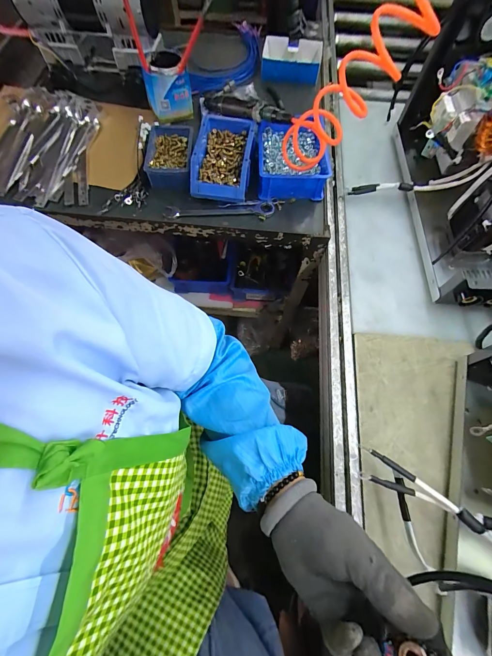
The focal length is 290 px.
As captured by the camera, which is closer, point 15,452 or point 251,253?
point 15,452

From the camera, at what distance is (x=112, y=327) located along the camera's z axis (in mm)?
198

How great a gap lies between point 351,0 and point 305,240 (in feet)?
3.692

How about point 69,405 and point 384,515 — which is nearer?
point 69,405

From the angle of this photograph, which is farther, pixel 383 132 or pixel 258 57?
pixel 258 57

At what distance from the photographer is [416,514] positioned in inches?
16.55

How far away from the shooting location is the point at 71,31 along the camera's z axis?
2.305 feet

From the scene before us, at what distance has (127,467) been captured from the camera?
219 mm

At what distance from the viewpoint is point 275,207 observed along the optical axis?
2.044 feet

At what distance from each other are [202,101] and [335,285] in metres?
0.583

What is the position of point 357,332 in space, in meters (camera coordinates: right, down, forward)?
(0.206, 0.008, 0.528)

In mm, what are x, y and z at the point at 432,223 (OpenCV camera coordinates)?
(407, -229, 628)

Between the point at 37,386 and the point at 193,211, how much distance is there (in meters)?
0.538

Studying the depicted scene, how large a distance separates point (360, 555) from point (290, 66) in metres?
1.029

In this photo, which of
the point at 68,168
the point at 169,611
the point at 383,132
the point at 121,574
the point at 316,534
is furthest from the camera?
the point at 383,132

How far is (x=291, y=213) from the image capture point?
0.617 m

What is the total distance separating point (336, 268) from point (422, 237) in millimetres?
201

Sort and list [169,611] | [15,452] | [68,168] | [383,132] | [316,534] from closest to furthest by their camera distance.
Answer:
[15,452], [316,534], [169,611], [68,168], [383,132]

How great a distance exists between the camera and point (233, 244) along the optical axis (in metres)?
1.014

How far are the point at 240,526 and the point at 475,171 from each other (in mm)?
1242

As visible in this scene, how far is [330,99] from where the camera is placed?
30.17 inches

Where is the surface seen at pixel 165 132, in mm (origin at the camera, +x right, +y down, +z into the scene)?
(-182, -442, 648)

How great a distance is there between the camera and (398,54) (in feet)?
3.202
